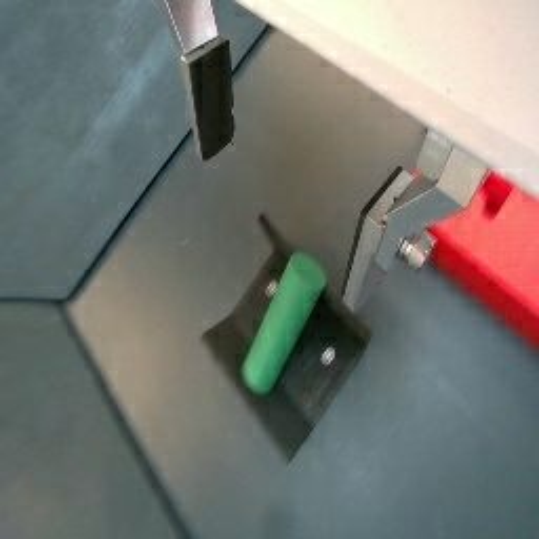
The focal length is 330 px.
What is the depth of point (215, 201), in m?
0.388
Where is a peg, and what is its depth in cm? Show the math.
Location: (281, 325)
Endpoints: (265, 315), (299, 332)
Apparent size = √((299 − 265)² + (332 − 315)²) = 38 px
Actual size ≈ 3.0 cm
Depth = focal length × actual size ÷ apparent size = 330 × 3.0 ÷ 38 = 26.1 cm
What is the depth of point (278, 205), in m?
0.367
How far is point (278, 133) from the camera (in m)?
0.385
